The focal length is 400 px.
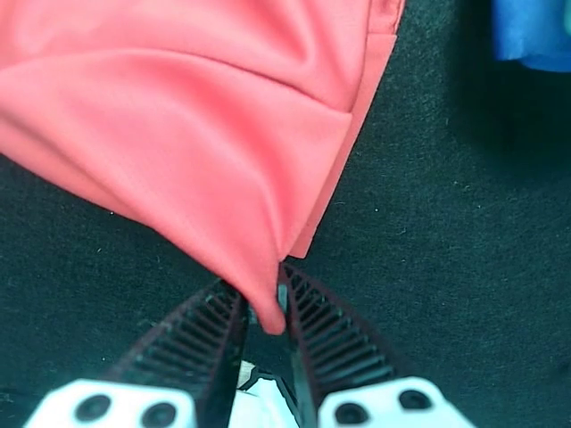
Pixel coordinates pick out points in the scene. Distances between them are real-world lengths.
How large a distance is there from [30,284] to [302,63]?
0.602 feet

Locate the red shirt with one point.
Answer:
(196, 134)

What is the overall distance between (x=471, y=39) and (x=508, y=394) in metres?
0.205

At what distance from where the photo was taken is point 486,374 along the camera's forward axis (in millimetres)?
236

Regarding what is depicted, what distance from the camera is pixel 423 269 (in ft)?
0.679

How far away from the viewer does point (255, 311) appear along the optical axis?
0.123 meters

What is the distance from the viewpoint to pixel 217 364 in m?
0.089

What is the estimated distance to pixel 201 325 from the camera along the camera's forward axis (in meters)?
0.103

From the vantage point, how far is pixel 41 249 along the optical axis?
0.676 ft

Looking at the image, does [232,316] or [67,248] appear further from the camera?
[67,248]

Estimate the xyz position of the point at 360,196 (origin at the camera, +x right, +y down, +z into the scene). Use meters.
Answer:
(0.037, -0.005, 0.191)

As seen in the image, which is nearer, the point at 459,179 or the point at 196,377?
the point at 196,377

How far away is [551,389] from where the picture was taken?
0.786 feet

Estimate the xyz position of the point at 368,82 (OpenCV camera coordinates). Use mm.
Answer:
(35, -51, 165)

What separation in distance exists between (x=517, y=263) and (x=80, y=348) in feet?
0.788

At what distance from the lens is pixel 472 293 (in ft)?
0.697

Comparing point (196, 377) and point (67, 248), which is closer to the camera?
point (196, 377)

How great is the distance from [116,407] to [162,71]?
9.9 centimetres
